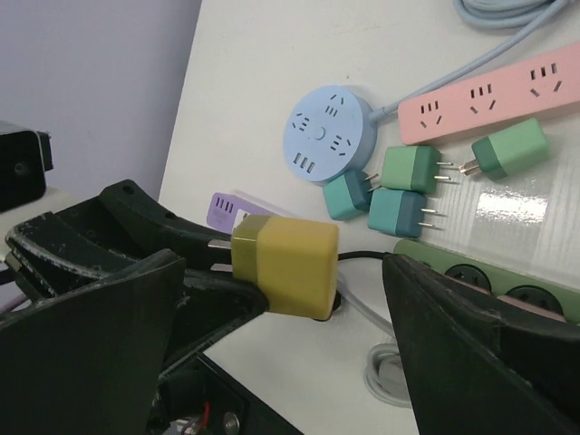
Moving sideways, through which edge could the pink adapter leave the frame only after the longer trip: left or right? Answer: left
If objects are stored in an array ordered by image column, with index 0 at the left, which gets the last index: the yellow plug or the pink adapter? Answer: the pink adapter
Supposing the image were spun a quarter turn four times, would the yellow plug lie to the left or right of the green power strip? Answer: left
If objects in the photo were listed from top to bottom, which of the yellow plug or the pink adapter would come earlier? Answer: the pink adapter
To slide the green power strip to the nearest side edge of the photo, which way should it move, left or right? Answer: right
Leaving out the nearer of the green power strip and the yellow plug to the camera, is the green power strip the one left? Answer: yes
